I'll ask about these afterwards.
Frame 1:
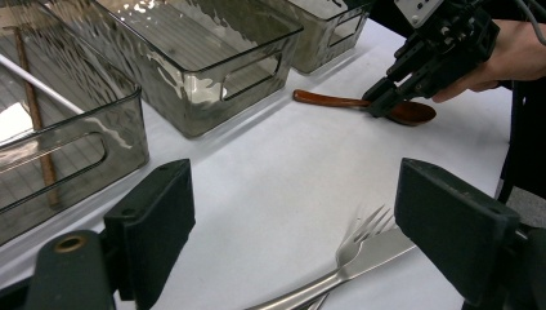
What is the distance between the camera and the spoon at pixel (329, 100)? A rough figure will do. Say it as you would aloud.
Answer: thirteen inches
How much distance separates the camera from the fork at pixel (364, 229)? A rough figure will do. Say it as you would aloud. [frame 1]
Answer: ten inches
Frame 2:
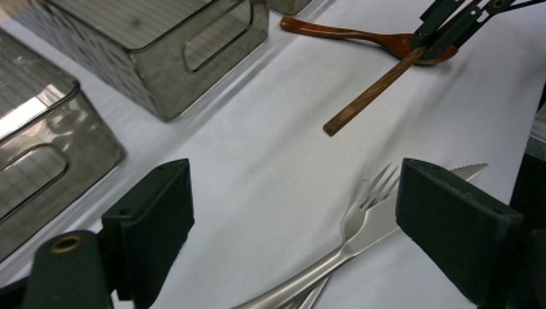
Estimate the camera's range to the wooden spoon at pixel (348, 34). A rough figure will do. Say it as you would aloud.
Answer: twelve inches
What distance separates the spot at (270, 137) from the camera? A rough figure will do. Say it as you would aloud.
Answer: nine inches
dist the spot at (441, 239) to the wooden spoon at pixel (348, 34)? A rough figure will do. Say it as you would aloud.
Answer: eleven inches
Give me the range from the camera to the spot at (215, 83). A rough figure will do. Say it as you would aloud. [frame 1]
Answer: nine inches
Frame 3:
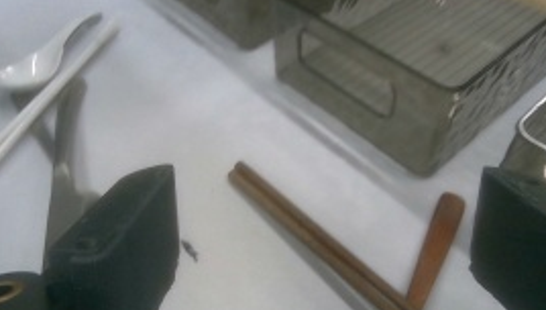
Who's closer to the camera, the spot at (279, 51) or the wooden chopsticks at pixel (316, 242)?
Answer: the wooden chopsticks at pixel (316, 242)
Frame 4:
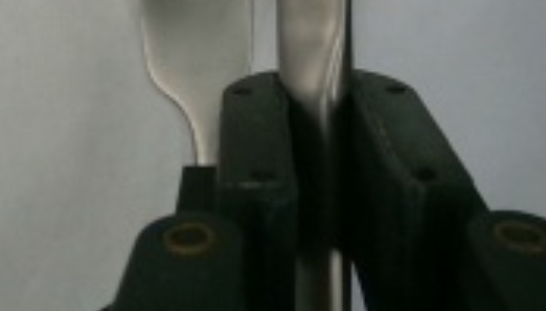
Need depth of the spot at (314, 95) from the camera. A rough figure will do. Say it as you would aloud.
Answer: four inches
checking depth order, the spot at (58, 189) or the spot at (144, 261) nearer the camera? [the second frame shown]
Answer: the spot at (144, 261)
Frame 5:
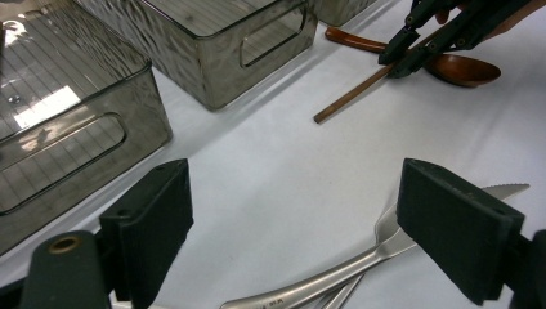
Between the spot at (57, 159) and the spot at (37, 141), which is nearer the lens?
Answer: the spot at (37, 141)
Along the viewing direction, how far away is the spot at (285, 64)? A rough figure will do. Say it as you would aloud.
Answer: eleven inches
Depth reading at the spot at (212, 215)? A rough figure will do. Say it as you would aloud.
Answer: eight inches
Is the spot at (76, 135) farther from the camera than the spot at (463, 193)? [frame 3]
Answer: yes
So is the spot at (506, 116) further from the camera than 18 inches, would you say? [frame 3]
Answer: no
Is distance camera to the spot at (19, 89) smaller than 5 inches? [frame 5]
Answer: no
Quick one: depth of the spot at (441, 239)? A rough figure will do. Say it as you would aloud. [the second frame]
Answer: three inches
